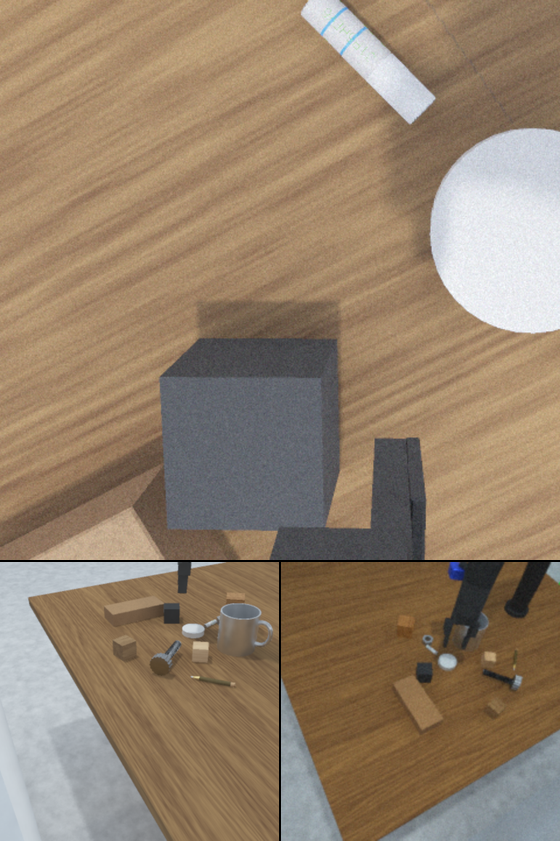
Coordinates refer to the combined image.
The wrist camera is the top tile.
Give the lateral move that would center the gripper on the cube at (251,434).
Left: 6.4 centimeters.
To point the jaws dead-on at the battery at (369,57), how much should they move horizontally and vertically in the gripper's own frame?
Left: 3.3 centimeters / up: 8.7 centimeters.
Camera-to-cap at (533,230) range?
Around 25.8 centimeters.
